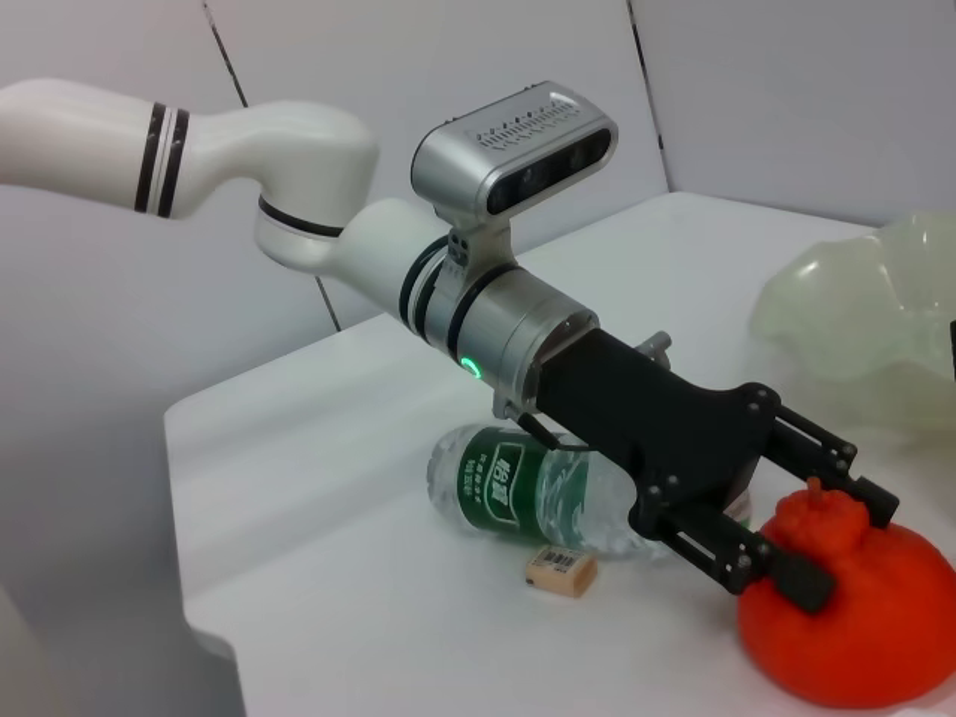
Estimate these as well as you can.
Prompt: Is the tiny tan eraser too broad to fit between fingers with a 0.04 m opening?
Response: Nope.

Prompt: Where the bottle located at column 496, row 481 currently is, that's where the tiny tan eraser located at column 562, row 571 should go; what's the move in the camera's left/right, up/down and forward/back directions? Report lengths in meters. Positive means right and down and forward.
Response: [-0.032, -0.041, 0.027]

